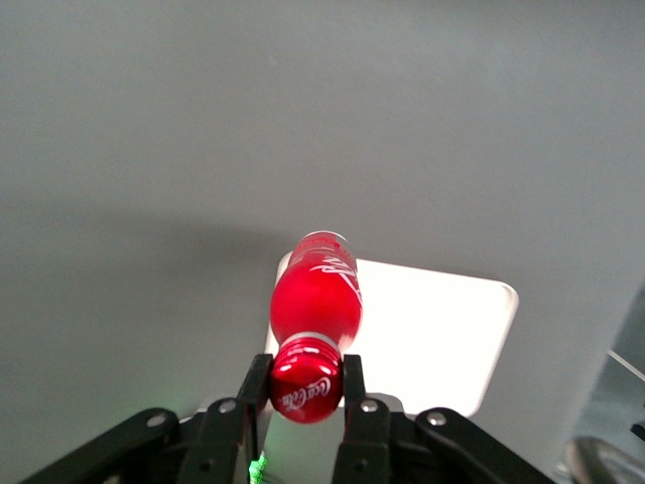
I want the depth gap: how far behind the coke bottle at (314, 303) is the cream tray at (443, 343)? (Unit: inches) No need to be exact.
18
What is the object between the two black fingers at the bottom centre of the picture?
A red Coca-Cola bottle
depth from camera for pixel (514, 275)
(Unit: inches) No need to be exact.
24
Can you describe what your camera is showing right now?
A red Coca-Cola bottle is between my two black gripper fingers, with a bright white rounded rectangular object behind it on a plain grey surface.
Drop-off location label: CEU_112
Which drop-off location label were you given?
The drop-off location label is CEU_112.
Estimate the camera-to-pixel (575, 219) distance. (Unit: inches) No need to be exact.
23
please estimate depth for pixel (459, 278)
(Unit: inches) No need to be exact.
24
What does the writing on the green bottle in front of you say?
The bottle is red rather than green, and the writing on it says Coca-Cola.
